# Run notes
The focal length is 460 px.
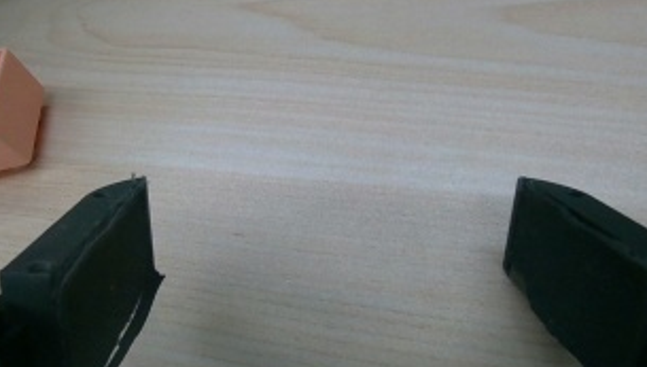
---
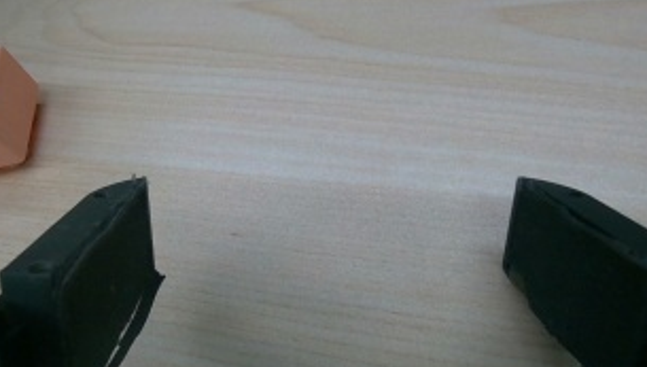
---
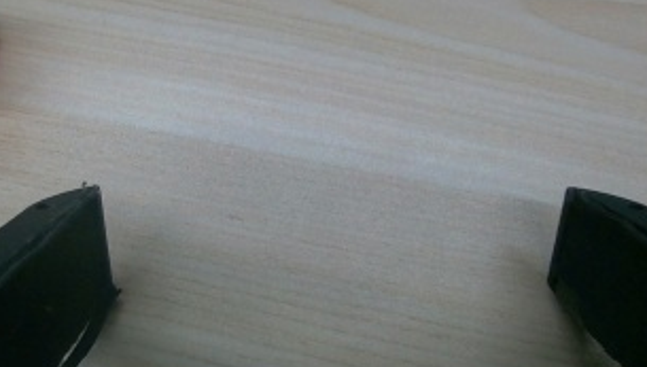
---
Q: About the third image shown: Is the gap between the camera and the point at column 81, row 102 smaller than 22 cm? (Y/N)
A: Y.
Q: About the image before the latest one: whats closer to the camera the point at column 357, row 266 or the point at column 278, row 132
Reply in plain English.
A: That would be the point at column 357, row 266.
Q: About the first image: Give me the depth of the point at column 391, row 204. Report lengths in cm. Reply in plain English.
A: About 11.8 cm from the camera.
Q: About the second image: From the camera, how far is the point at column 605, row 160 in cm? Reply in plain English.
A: Looks like 11.8 cm.
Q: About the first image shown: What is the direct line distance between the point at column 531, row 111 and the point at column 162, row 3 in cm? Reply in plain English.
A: It's about 13.5 cm.
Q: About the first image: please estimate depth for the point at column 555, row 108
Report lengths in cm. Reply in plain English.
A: 12.6 cm or so.
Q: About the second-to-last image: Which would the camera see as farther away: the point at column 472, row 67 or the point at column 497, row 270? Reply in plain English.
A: The point at column 472, row 67 is the farther one.
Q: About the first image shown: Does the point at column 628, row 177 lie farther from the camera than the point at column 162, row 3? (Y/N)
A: N.
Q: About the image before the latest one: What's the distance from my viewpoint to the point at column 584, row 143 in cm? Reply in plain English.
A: Close to 12.1 cm.
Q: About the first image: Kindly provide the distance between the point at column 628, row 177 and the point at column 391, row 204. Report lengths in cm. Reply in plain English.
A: Looks like 5.6 cm.
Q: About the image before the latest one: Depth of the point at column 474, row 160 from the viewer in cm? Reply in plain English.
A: About 12.1 cm from the camera.
